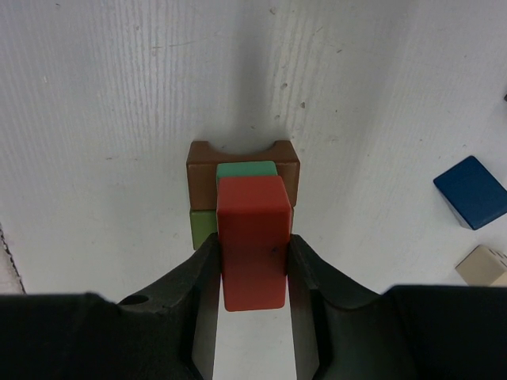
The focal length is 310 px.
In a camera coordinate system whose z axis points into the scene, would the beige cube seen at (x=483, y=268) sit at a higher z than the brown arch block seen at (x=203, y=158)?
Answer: yes
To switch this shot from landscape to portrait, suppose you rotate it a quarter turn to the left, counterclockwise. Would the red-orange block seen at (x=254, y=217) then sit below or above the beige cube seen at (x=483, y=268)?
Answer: below
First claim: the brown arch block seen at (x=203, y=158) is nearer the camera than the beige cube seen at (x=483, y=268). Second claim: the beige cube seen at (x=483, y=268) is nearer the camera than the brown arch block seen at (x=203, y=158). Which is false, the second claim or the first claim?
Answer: the second claim
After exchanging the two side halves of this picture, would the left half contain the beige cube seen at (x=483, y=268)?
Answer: yes
